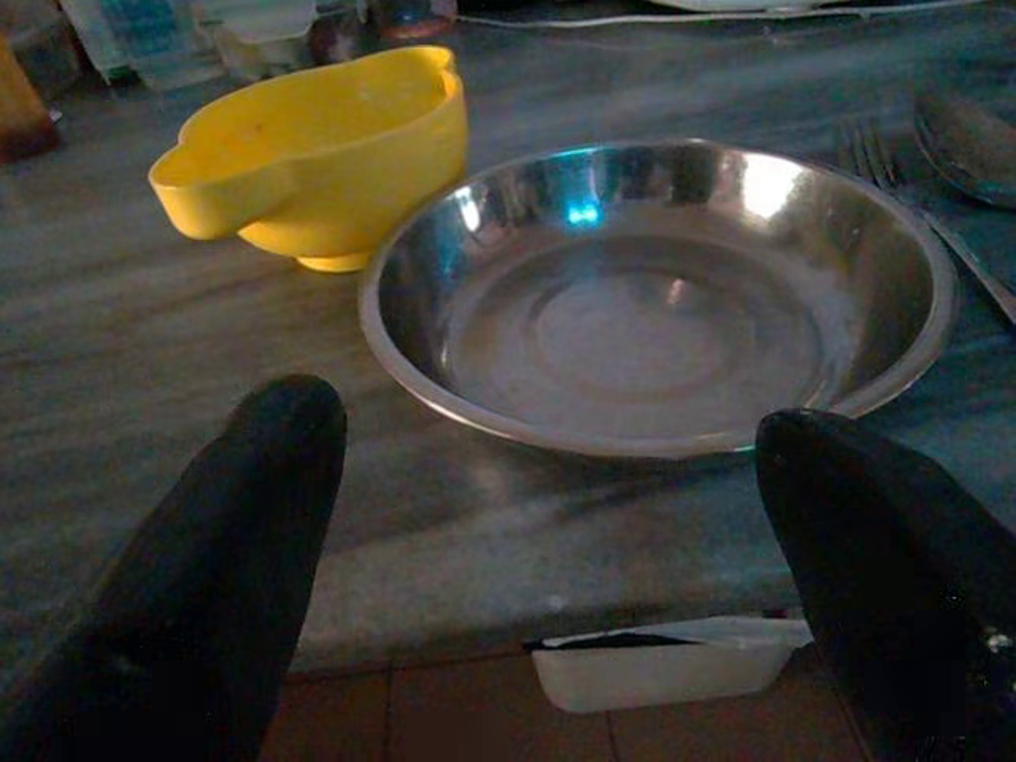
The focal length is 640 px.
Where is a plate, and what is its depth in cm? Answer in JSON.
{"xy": [650, 302], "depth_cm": 21.2}
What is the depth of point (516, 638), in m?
0.135
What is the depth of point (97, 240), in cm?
29.5
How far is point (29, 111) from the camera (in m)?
0.392
